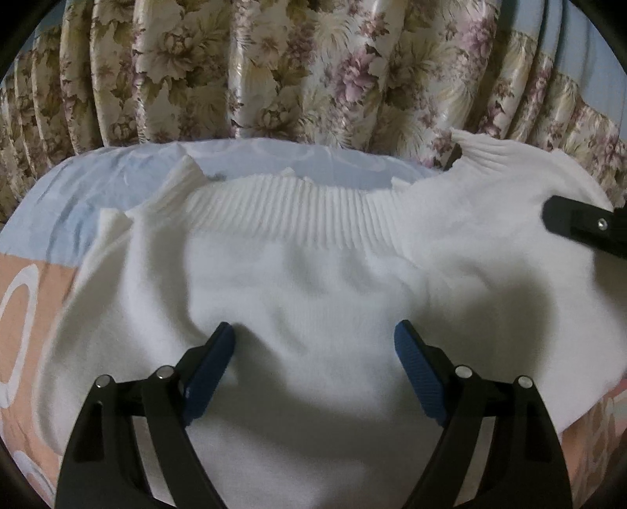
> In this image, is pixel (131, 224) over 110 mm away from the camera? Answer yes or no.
yes
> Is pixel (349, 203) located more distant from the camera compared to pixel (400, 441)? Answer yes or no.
yes
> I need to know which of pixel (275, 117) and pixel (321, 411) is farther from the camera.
pixel (275, 117)
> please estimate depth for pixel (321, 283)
around 145 mm
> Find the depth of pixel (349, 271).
around 157 mm
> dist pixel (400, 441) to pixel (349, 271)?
around 109 mm
